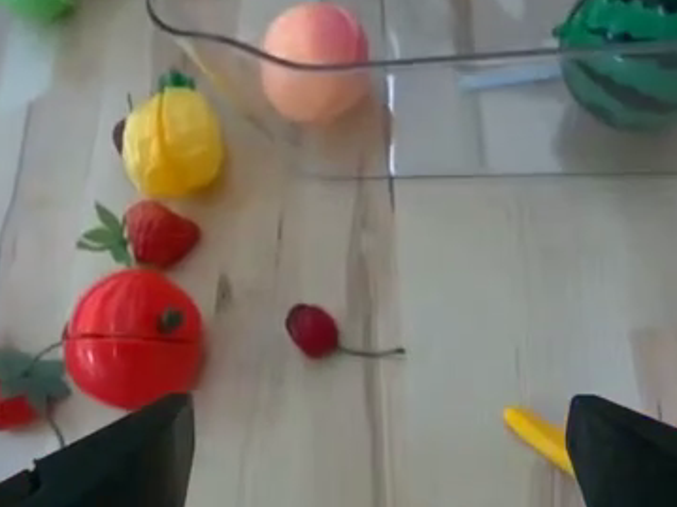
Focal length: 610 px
If the image were rotated 180 degrees, which side of the striped green watermelon at (x=657, y=42) would the small cherry at (x=313, y=332) be on, right or left?
=> right
If a level laser beam moves upward across the image from its bottom, which of the strawberry at (x=157, y=234) or the shiny red tomato at (x=136, y=336) does it cross first?
=> the shiny red tomato
In a Ken Burns effect going from the yellow strip at (x=534, y=436) to the strawberry at (x=157, y=234), does the view drift left or right?
=> left
To line up the gripper with the yellow strip at (x=534, y=436), which way, left or right, should the gripper be moved in the camera's view?
=> right
On a slide of this picture viewed from its printed side, which way from the striped green watermelon at (x=657, y=42) is the shiny red tomato at (x=136, y=336), right or left?
=> left
Answer true or false: in the wrist camera view, the gripper is to the right of the shiny red tomato at (x=136, y=336).
=> true
